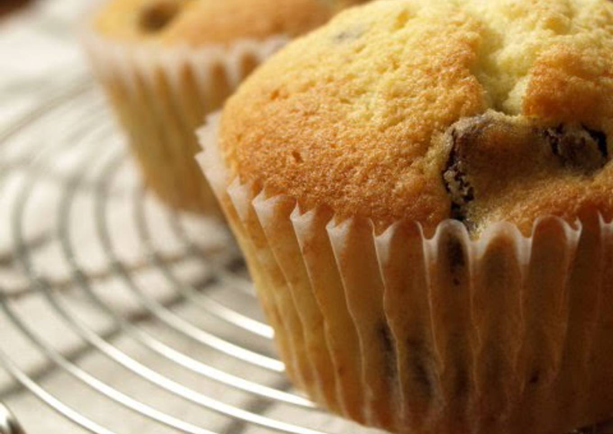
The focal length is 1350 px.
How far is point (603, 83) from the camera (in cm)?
17.8
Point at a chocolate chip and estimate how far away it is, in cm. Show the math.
Position in the image: (461, 168)
Edges: (456, 219), (466, 122)
Size in pixels = sqrt((466 - 456)**2 + (219 - 122)**2) = 98 px
Physical size ~ 1.3 cm
Depth = focal length * physical size / size in pixels = 1350 * 1.3 / 98 = 17.9 cm
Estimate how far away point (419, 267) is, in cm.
17.8
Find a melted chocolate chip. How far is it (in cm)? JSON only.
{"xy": [578, 147], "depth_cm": 17.6}
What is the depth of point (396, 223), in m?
0.174
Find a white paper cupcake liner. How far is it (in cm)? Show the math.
Position in the image: (172, 103)
Edges: (168, 202), (174, 47)
Size in pixels = sqrt((174 - 168)**2 + (202 - 47)**2) = 155 px
Physical size ~ 3.0 cm
Depth = focal length * physical size / size in pixels = 1350 * 3.0 / 155 = 26.1 cm
